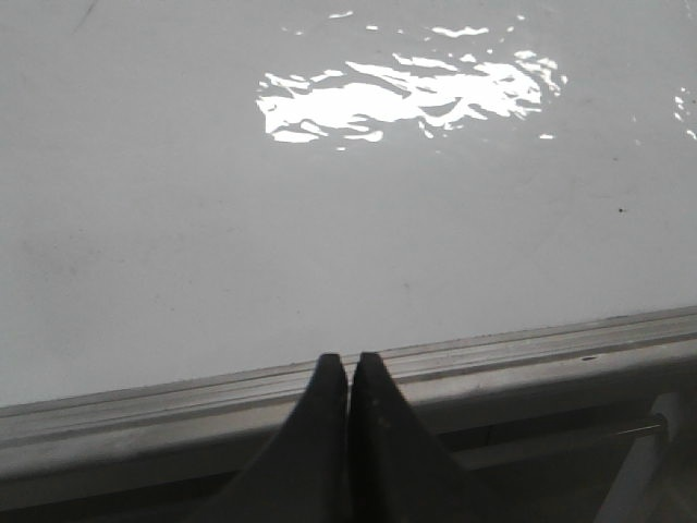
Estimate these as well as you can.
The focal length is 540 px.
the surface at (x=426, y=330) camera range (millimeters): 173
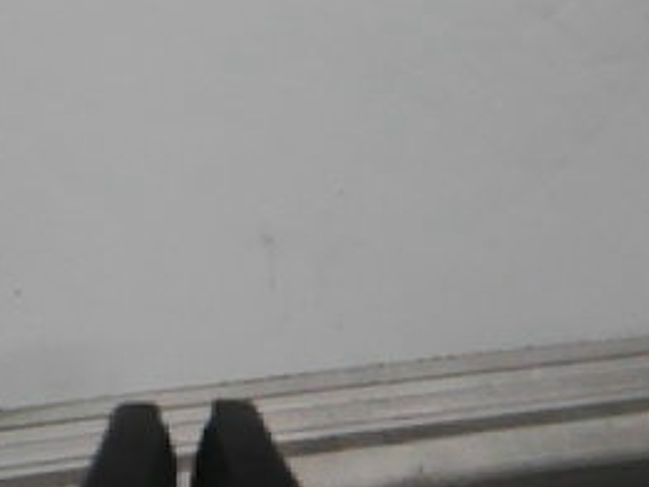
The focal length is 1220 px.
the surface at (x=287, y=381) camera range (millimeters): 176
